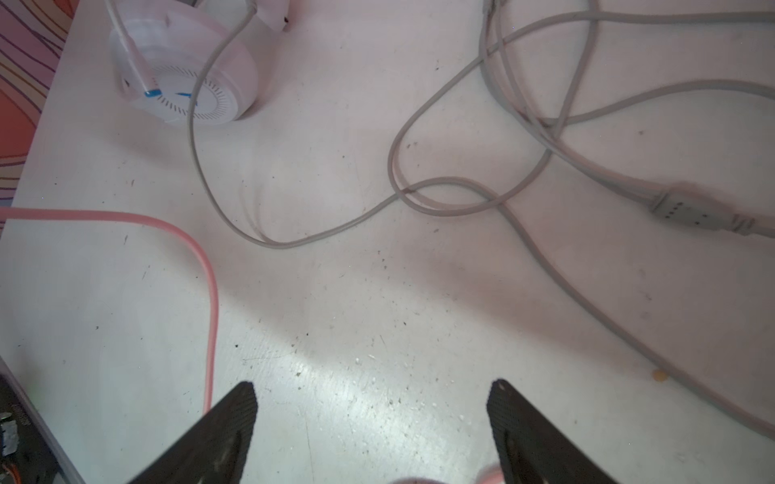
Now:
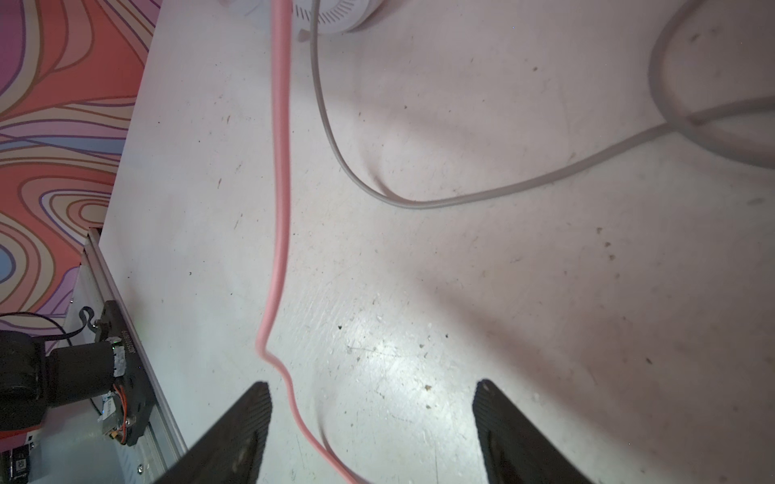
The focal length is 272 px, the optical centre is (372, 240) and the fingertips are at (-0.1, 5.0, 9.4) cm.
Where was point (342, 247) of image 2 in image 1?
[235, 282]
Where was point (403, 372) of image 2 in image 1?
[282, 367]
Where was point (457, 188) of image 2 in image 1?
[307, 232]
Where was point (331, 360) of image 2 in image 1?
[231, 374]
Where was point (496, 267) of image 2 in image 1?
[331, 282]
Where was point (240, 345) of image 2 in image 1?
[153, 384]
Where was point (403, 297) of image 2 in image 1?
[279, 313]
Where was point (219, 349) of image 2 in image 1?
[131, 393]
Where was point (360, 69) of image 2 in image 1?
[241, 149]
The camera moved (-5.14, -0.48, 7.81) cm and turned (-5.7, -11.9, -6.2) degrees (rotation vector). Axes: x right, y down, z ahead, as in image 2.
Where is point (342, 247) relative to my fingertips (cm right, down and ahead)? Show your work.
In image 1: (235, 282)
Lens distortion: small
With the camera's turn undone = (235, 282) rotated by (5.7, 11.9, 6.2) degrees = (299, 242)
Parallax in x = 299 - 342 = -43 px
Pixels from centre = 299 - 372 = -73 px
Depth = (focal length × move right - pixels from centre × move ahead) / parallax = (272 × (-5.14) - (-73) × 7.81) / (-43) = (-1398.08 - (-570.13)) / (-43) = -827.95 / (-43) = 19.3 cm
Right of the camera = (x - centre x) × depth / focal length = (342 - 372) × 19.3 / 272 = -2.1 cm
Down from the camera = (y - centre y) × depth / focal length = (247 - 240) × 19.3 / 272 = 0.5 cm
From the fingertips = (right, down, depth) - fingertips = (-2.1, 0.5, 19.3) - (-0.1, 5.0, 9.4) = (-2.0, -4.5, 9.9) cm
Would the fingertips close on that exact spot? no
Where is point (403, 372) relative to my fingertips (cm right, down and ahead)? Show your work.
In image 1: (282, 367)
Lens distortion: small
With the camera's turn undone = (282, 367) rotated by (5.7, 11.9, 6.2) degrees = (333, 324)
Parallax in x = 333 - 403 = -70 px
Pixels from centre = 333 - 372 = -39 px
Depth = (focal length × move right - pixels from centre × move ahead) / parallax = (272 × (-5.14) - (-39) × 7.81) / (-70) = (-1398.08 - (-304.59)) / (-70) = -1093.49 / (-70) = 15.6 cm
Right of the camera ≈ 1.8 cm
Down from the camera ≈ 7.1 cm
From the fingertips = (right, down, depth) - fingertips = (1.8, 7.1, 15.6) - (-0.1, 5.0, 9.4) = (1.9, 2.1, 6.2) cm
Would the fingertips close on that exact spot? no
